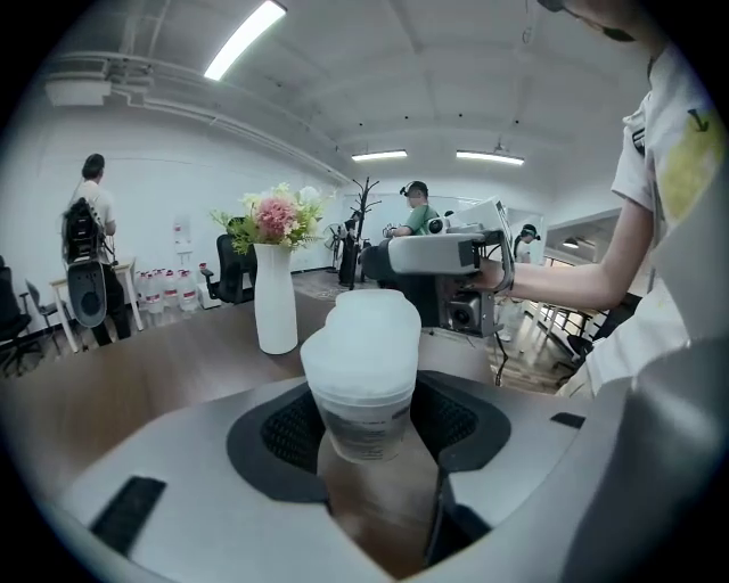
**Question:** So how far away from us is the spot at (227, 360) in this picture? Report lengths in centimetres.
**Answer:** That's 28.8 centimetres.

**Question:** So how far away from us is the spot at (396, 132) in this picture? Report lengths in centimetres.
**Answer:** That's 294.1 centimetres.

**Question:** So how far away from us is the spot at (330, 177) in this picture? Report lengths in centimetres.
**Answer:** That's 436.2 centimetres.

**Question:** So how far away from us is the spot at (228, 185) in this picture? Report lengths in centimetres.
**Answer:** That's 216.0 centimetres.

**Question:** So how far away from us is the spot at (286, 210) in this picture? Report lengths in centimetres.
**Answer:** That's 24.0 centimetres.

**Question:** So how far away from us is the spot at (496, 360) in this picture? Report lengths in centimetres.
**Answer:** That's 155.6 centimetres.

